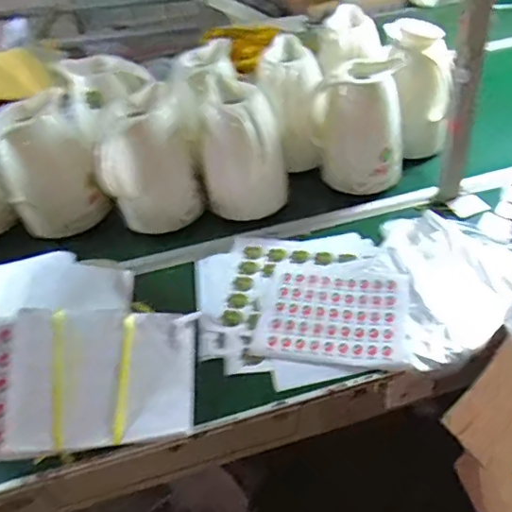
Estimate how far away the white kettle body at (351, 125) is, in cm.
106.1
